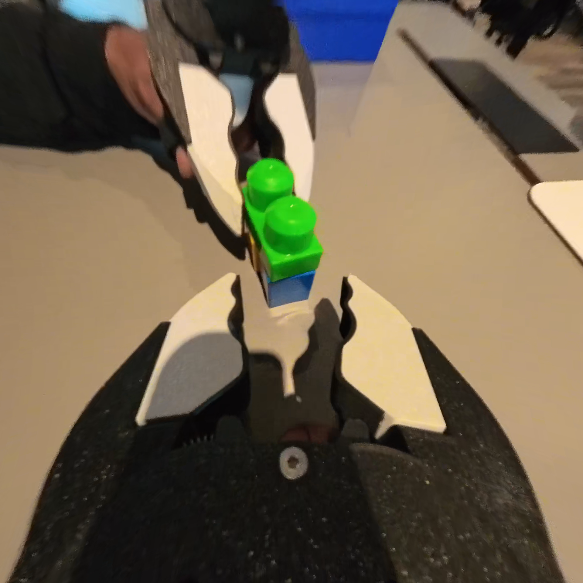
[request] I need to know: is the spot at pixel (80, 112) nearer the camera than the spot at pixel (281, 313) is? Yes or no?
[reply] no
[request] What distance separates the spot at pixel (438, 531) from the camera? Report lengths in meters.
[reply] approx. 0.040 m
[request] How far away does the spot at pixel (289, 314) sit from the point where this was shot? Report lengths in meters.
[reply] approx. 0.180 m
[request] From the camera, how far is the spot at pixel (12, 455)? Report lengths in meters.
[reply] approx. 0.131 m
